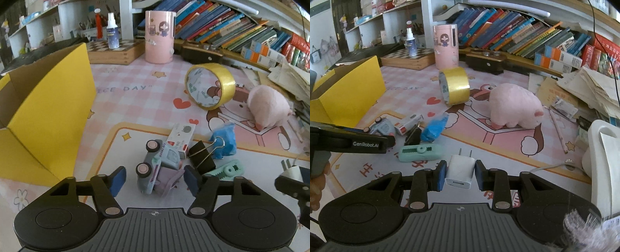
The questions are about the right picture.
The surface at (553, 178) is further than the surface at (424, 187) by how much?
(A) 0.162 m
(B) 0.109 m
B
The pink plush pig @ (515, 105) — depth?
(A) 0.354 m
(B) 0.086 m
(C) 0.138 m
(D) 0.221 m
D
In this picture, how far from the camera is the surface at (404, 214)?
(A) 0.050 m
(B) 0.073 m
A
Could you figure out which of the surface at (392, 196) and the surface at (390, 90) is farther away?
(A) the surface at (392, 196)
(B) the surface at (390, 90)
B
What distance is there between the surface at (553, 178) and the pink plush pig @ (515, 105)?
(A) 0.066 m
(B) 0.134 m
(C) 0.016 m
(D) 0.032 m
B
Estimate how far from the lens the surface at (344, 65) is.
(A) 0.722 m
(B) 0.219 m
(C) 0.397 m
A
